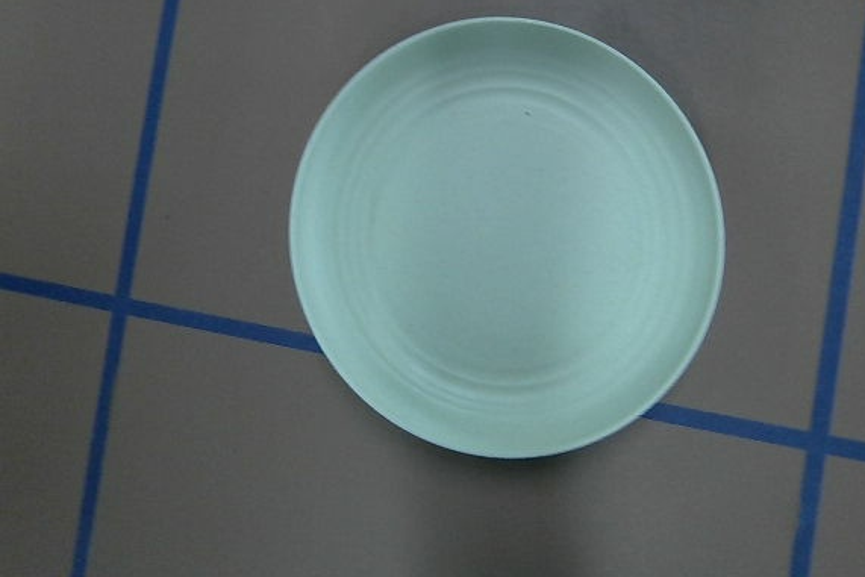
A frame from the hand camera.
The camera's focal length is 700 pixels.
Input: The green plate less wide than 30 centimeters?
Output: Yes
